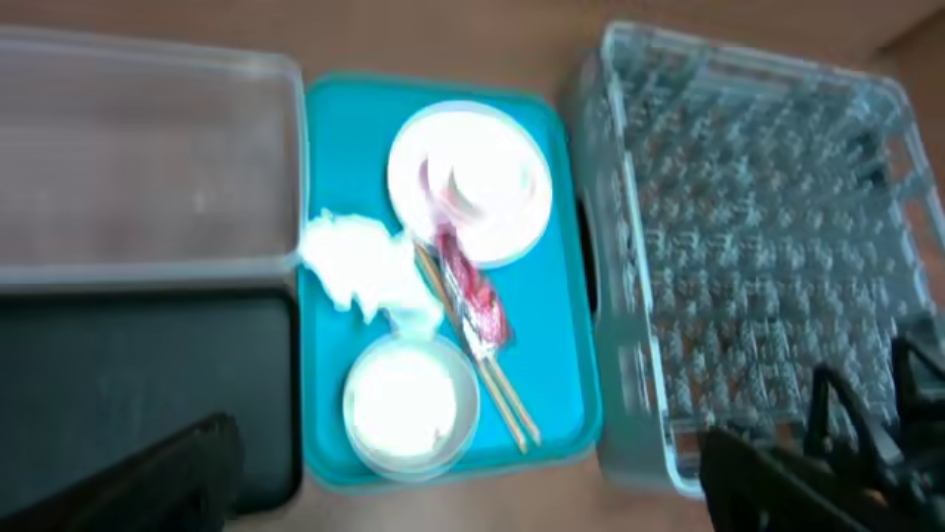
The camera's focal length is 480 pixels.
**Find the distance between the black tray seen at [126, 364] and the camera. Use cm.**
39.7

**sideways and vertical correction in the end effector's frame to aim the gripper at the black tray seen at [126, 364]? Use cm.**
29.2 left, 17.5 down

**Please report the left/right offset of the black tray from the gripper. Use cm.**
29.2 left

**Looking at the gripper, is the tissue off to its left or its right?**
left

